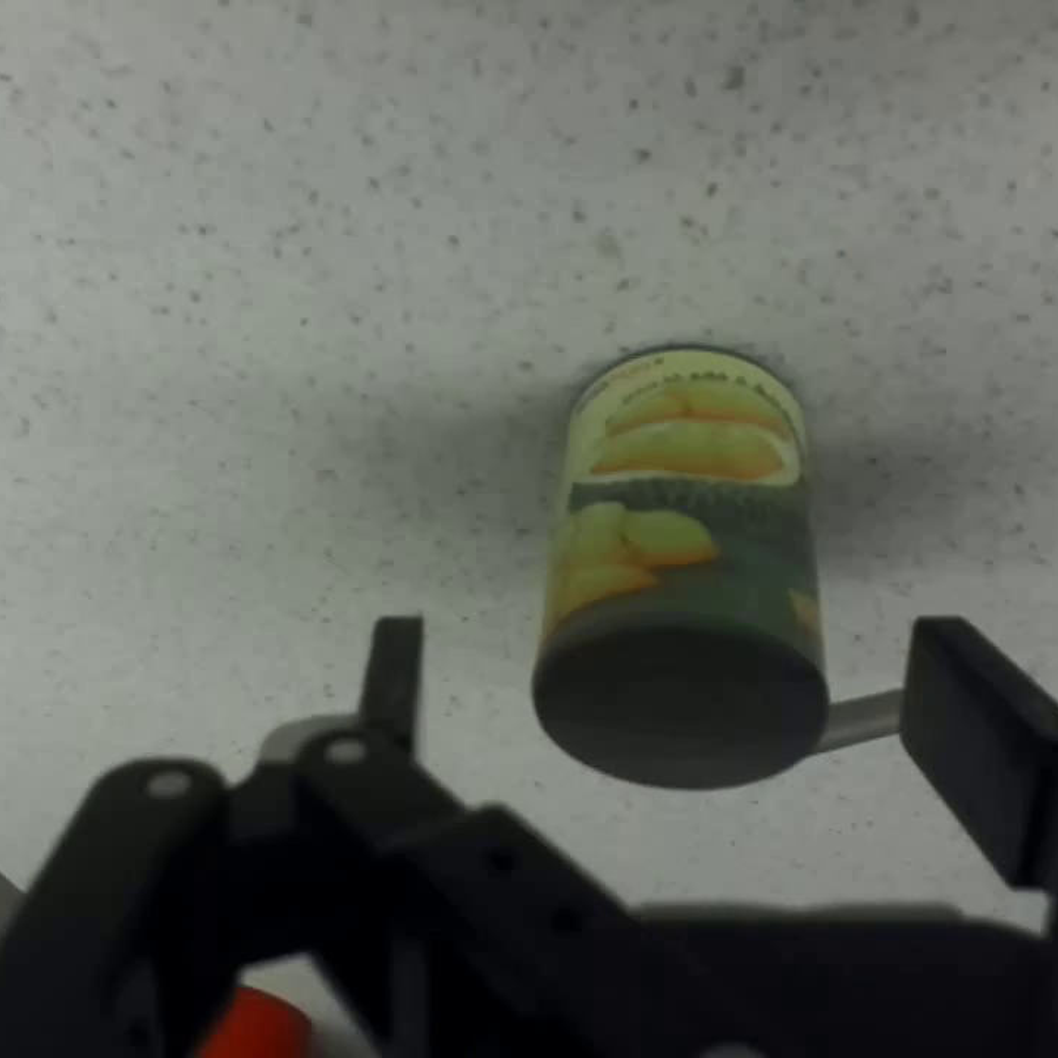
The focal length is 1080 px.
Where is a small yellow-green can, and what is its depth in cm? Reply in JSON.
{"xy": [678, 685], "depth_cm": 15.1}
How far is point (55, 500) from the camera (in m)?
0.24
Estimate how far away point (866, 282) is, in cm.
16.9
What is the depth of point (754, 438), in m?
0.17
